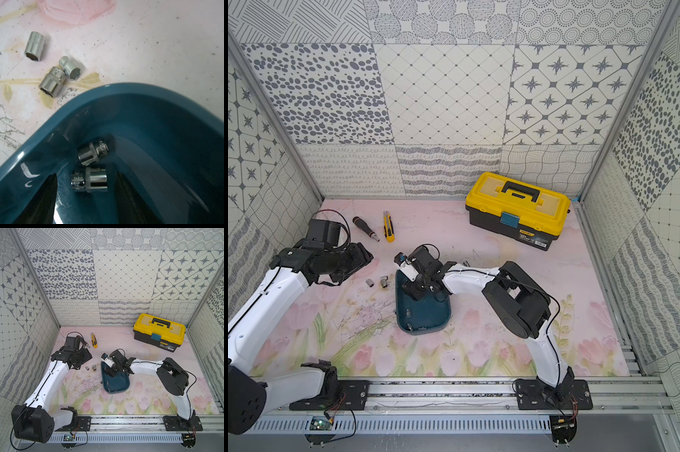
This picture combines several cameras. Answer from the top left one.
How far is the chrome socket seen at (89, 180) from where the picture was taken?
100 millimeters.
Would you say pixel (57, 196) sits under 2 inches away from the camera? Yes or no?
No.
